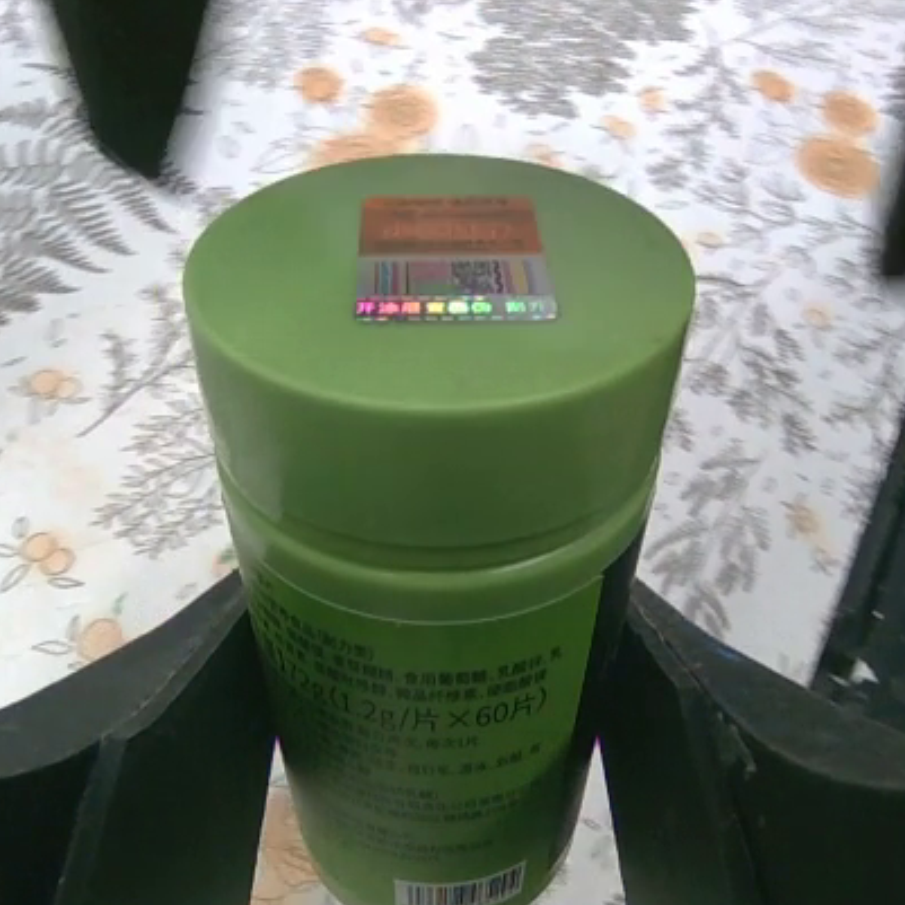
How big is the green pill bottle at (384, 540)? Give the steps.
Actual span ≈ 9.9 cm
Endpoints: (315, 862), (467, 156)
Span in the image = √((467 − 315)² + (862 − 156)²) = 722 px
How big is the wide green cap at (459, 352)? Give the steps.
Actual span ≈ 4.2 cm
Endpoints: (195, 352), (680, 352)
Span in the image = 680 − 195 = 485 px
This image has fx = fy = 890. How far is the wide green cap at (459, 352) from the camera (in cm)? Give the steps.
Distance = focal length × actual span / span in the image = 890 × 4.2 / 485 = 7.7 cm
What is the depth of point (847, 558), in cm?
31.0
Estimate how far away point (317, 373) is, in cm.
7.2
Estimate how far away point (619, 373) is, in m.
0.07
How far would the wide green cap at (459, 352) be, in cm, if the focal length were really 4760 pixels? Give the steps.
Distance = focal length × actual span / span in the image = 4760 × 4.2 / 485 = 41.2 cm
